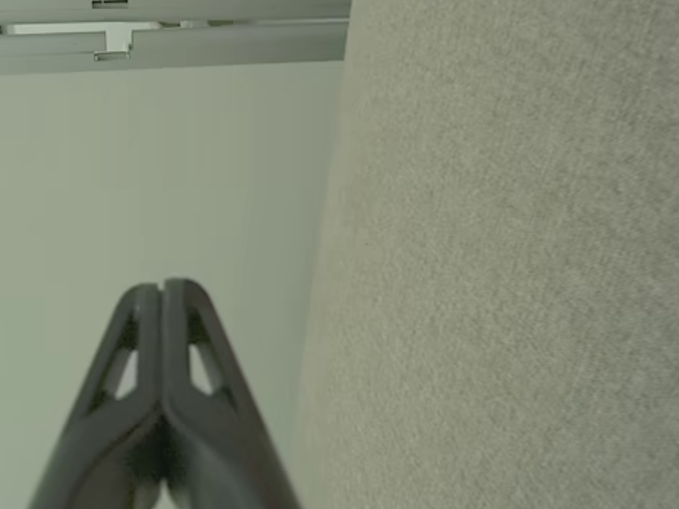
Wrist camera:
[INFO] point (85,162) camera range: 682 mm
[INFO] d(point (382,35), point (85,162)): 441 mm
[INFO] closer one (point (13,84), point (142,220)): Point (13,84)
[INFO] estimated depth of point (445,373): 277 mm
[INFO] sensor-to-point (382,35) distance: 327 mm
[INFO] point (220,220) camera range: 749 mm
[INFO] direct distance point (239,85)–point (13,84): 214 mm
